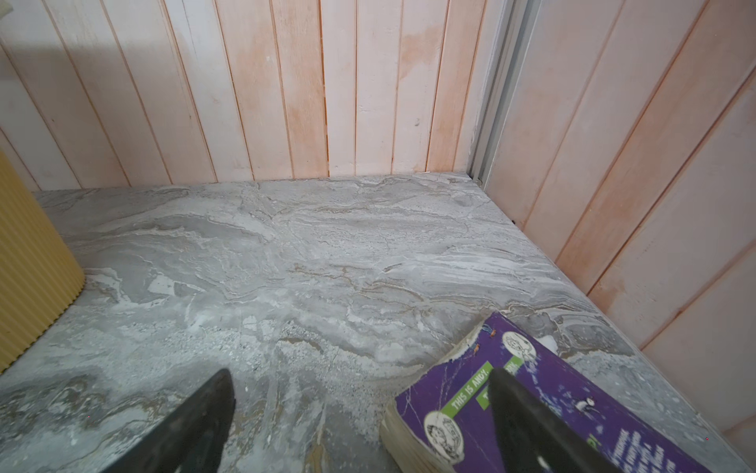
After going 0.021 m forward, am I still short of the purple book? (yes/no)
yes
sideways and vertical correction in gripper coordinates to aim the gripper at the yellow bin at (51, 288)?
In the gripper frame, pointing the fingers straight at the yellow bin at (51, 288) calls for a shift of 0.27 m left and 0.06 m down.
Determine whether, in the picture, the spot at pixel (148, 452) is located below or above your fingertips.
The spot at pixel (148, 452) appears below the fingertips in the picture.
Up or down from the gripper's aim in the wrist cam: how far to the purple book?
Aligning the fingers with the purple book, as seen in the wrist camera, takes a vertical move of 0.07 m down.
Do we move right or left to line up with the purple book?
With respect to the fingers, the purple book is located on the right.
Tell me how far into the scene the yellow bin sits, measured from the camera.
Measured from the camera, the yellow bin is 0.23 m away.
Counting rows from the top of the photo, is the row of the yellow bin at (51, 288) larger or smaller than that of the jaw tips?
The row number is smaller for the yellow bin at (51, 288).
